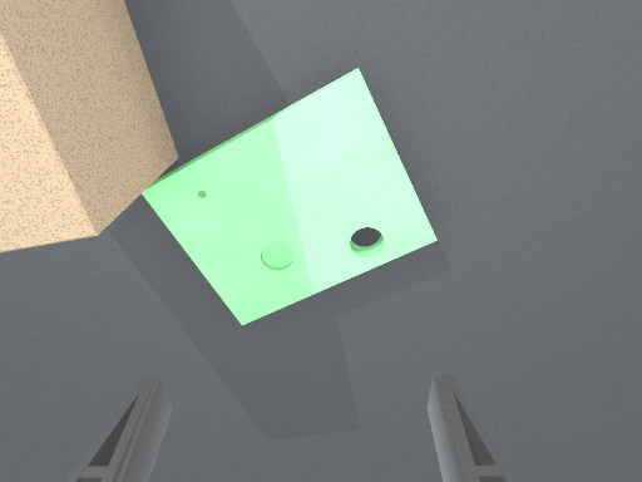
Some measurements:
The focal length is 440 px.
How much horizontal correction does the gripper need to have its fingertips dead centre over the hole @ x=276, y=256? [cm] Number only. 4
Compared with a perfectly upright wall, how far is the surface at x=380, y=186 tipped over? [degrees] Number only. 90
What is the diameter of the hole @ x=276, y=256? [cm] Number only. 2
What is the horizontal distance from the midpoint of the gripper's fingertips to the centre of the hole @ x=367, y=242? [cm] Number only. 4
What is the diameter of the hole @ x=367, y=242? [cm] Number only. 2
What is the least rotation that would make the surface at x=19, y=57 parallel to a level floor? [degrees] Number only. 89
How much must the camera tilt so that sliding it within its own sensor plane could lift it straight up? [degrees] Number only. 63
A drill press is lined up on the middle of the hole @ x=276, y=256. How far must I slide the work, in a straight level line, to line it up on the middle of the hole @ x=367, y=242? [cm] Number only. 6
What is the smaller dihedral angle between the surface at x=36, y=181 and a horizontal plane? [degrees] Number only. 0
